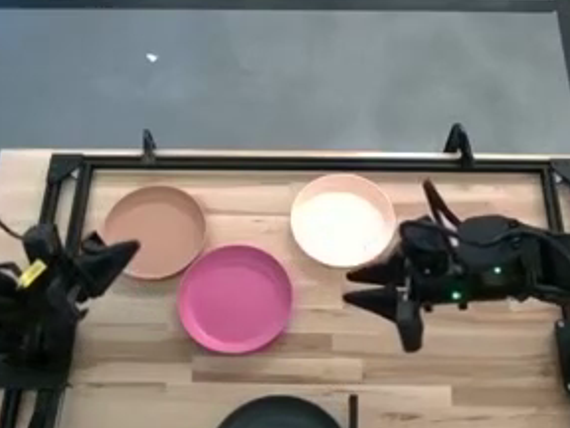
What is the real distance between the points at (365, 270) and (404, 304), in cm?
10.8
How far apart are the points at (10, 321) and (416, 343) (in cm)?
52.3
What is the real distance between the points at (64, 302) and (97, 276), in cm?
7.9
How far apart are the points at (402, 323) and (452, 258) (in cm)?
11.1
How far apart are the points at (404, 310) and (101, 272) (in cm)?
39.3
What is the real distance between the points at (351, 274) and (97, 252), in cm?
33.3
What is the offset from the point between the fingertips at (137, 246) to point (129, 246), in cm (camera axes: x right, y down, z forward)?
-0.8, 0.0, -0.8
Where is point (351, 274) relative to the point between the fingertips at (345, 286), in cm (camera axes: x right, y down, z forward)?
0.8, -1.5, 0.7
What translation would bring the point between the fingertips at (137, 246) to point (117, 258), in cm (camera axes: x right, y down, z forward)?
-2.3, 1.5, -0.9
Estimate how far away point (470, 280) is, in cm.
71.5
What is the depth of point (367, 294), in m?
0.752
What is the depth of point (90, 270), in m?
0.806
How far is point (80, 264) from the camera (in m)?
0.791
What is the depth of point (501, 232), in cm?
64.7
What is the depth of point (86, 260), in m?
0.799
